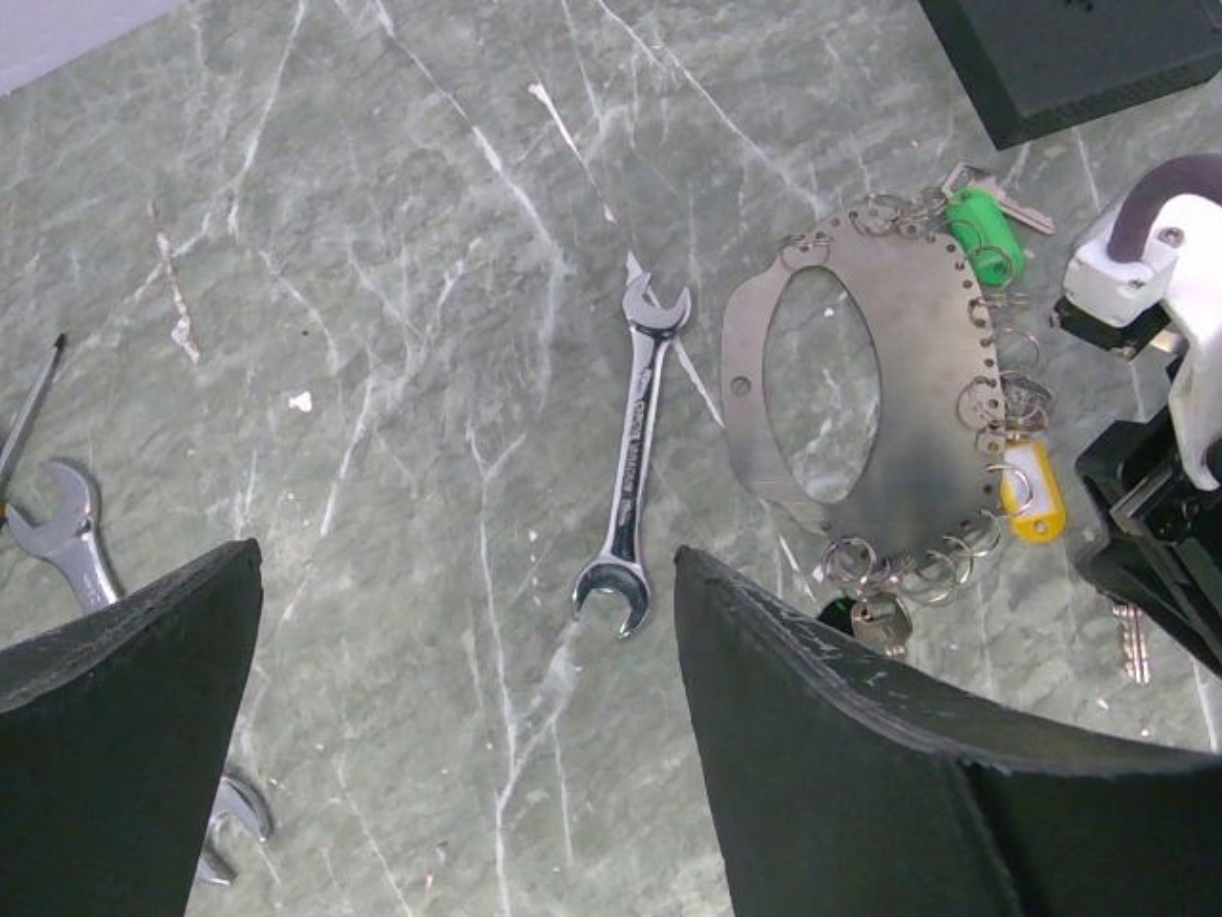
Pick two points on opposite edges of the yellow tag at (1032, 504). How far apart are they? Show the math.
Physical size ~ 4.3 cm
Opposite edges: (1014, 444), (1044, 541)
Apparent size = sqrt((1044 - 1014)**2 + (541 - 444)**2) = 102 px
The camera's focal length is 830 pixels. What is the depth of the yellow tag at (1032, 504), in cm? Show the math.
Depth = focal length * physical size / apparent size = 830 * 4.3 / 102 = 35.0 cm
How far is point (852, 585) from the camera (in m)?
0.35
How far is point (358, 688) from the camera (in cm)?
38.0
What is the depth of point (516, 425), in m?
0.40
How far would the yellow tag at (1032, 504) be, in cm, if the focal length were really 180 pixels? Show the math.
Depth = focal length * physical size / apparent size = 180 * 4.3 / 102 = 7.6 cm
